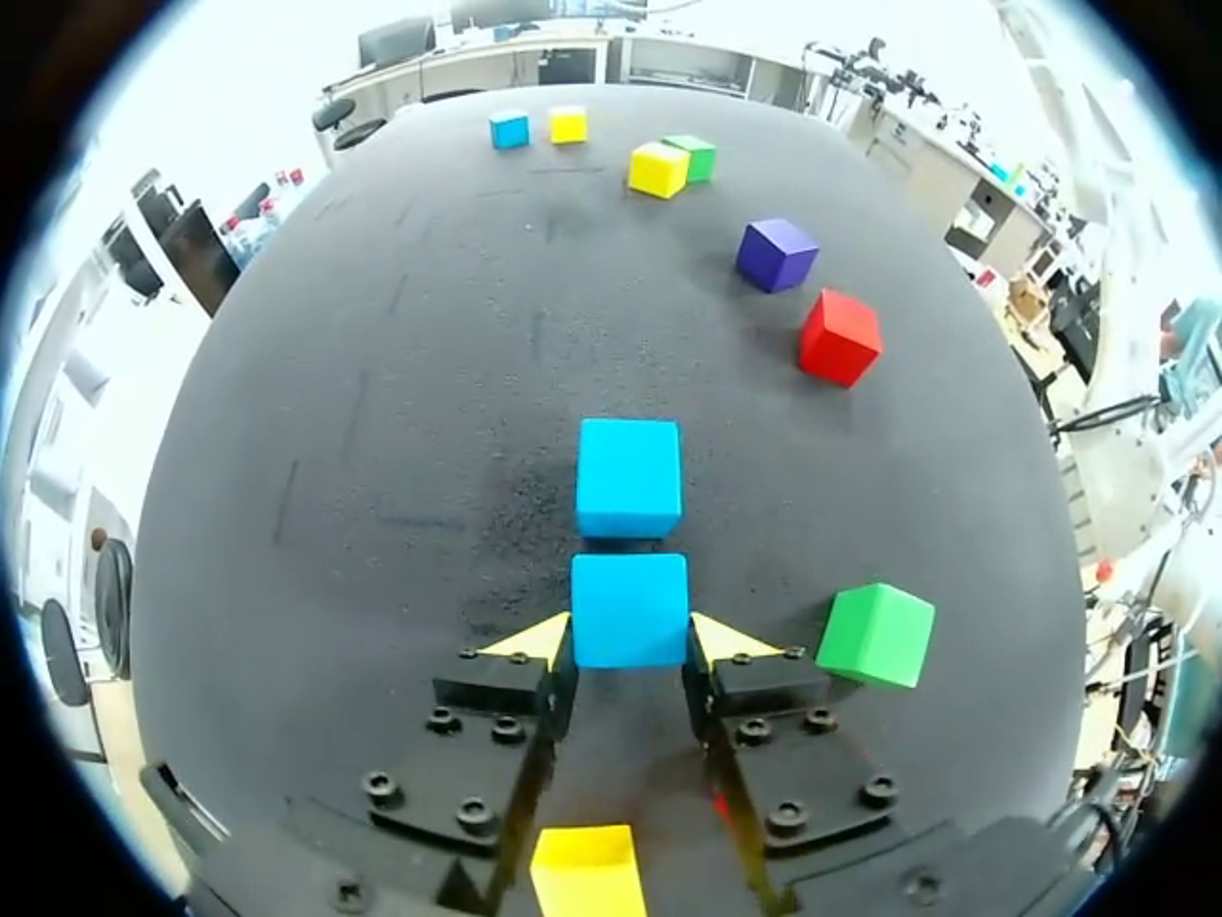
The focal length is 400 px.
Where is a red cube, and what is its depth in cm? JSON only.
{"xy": [842, 342], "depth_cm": 15.5}
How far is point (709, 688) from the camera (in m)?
0.076
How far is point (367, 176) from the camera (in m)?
0.256
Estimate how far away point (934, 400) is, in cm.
18.2
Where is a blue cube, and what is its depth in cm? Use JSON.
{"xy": [631, 597], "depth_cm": 10.1}
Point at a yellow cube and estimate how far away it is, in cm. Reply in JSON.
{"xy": [659, 167], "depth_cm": 21.2}
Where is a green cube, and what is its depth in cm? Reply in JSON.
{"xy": [875, 639], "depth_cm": 10.2}
